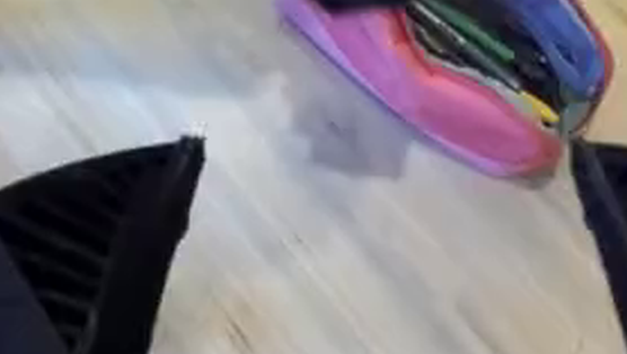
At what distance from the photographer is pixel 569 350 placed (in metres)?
0.509

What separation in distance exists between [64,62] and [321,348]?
0.824 ft

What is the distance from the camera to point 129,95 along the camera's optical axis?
0.552 meters

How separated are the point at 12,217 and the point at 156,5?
1.450 ft

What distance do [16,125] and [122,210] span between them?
1.374 ft

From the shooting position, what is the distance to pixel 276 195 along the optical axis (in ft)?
1.752

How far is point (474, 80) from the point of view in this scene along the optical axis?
1.598 ft

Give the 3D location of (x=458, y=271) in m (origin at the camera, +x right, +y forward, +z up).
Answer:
(0.092, 0.522, -0.059)

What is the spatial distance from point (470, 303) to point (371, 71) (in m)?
0.157

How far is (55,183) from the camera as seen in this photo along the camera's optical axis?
0.524 feet

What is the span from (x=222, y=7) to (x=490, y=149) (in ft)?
0.689

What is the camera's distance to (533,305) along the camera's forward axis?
0.516 m

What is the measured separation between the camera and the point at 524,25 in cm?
51.5

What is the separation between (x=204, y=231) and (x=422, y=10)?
7.72 inches

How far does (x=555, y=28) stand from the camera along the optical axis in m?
0.490

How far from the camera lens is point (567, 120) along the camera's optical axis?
502mm

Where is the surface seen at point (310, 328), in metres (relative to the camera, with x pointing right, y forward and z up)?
(-0.001, 0.513, -0.090)

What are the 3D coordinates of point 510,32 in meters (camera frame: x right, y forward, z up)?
(0.129, 0.525, 0.094)
